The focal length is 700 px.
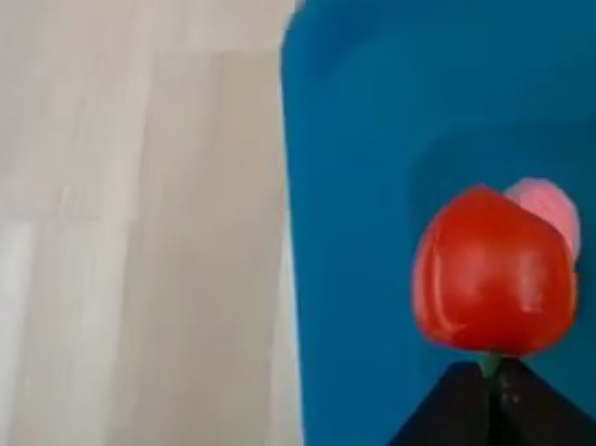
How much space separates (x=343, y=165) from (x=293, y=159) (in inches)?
0.70

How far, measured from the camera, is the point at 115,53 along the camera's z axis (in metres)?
0.244

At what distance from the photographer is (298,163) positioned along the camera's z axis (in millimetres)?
137

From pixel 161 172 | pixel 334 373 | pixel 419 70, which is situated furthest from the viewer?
pixel 161 172

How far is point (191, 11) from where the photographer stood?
23.9 cm

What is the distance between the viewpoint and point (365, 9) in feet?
0.480

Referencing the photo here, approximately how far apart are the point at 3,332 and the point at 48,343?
17 millimetres

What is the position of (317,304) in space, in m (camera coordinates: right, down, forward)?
(0.004, 0.015, 0.131)

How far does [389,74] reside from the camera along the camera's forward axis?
162 mm

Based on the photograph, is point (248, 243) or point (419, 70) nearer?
point (419, 70)

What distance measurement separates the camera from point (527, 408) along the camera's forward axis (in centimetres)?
8.0

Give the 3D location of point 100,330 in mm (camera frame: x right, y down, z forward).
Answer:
(-57, 32, 218)

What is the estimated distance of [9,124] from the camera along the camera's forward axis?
0.251 metres

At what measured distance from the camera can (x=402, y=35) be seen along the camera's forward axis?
0.154 meters

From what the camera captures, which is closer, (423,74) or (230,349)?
(423,74)

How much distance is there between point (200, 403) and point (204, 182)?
6.5 centimetres

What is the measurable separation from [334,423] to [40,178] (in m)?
0.149

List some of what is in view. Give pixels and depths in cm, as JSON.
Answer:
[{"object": "small round red fruit", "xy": [493, 276], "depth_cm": 9.2}]
